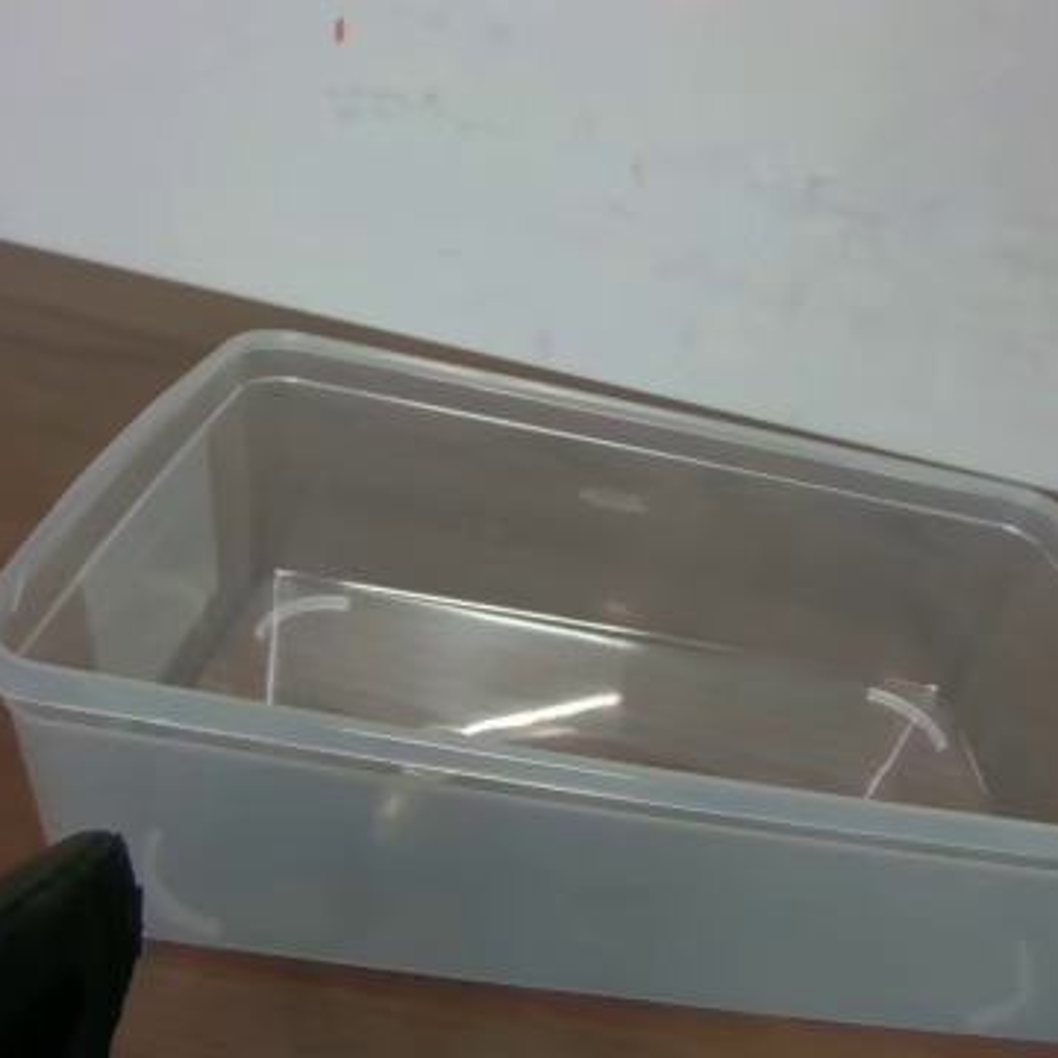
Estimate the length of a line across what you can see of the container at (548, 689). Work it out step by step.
True size ≈ 19.5 cm
Opposite edges: (602, 992), (685, 416)
Apparent size = √((685 - 602)² + (992 - 416)²) = 582 px
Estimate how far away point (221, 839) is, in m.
0.22
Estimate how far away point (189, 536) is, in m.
0.30
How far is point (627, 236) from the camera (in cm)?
56.2
